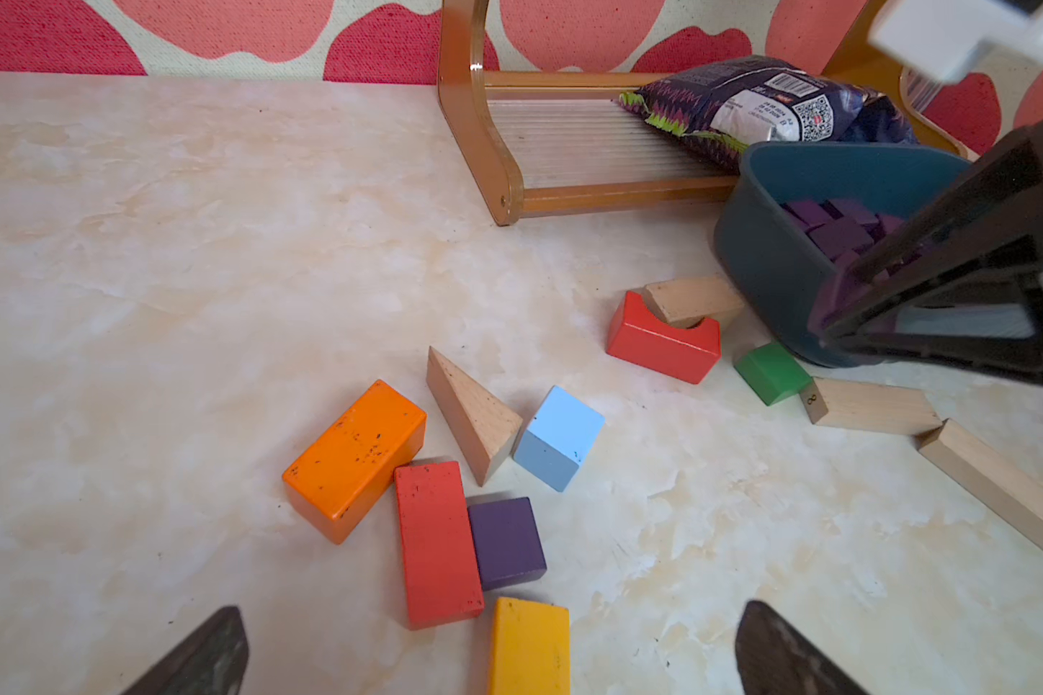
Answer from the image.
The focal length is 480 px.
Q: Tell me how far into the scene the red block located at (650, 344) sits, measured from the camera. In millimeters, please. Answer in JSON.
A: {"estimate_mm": 281}
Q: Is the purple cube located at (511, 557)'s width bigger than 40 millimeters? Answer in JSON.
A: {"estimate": false}
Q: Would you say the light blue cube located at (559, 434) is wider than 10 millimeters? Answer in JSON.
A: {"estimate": true}
